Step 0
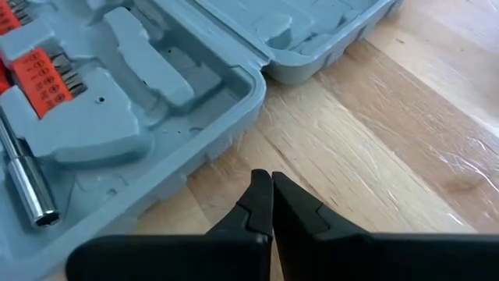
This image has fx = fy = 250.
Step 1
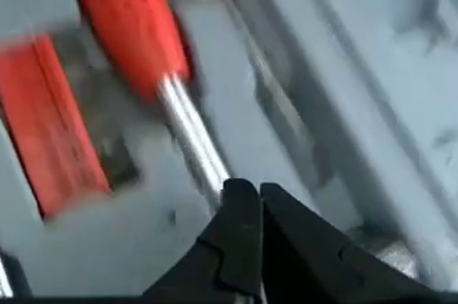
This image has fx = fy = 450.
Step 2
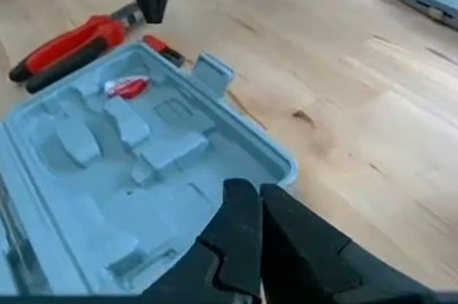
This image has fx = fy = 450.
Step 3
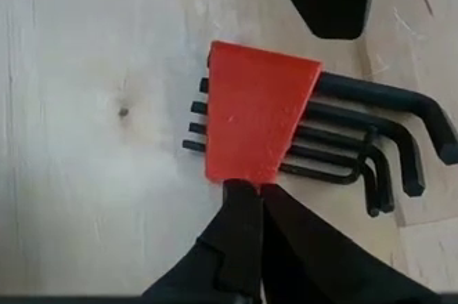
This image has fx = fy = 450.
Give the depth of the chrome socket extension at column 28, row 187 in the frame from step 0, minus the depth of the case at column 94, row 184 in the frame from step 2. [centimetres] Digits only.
-18.6

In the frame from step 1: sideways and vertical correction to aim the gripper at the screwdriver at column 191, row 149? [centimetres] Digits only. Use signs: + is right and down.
-1.8, -0.9

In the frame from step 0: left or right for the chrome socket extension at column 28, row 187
left

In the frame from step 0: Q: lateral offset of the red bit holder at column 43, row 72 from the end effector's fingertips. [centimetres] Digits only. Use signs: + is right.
-12.0

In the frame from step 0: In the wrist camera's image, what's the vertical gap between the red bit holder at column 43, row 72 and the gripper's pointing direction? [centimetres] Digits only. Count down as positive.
-4.3

